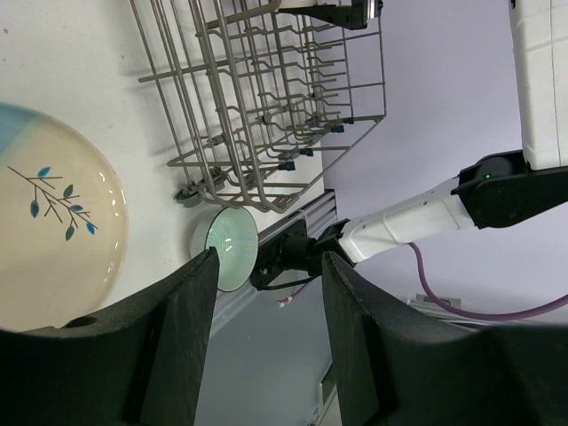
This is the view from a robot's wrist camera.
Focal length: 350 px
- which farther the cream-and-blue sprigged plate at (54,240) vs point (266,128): point (266,128)
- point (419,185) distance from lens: 79cm
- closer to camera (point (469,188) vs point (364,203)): point (469,188)
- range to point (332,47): 73cm
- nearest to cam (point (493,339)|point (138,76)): point (493,339)
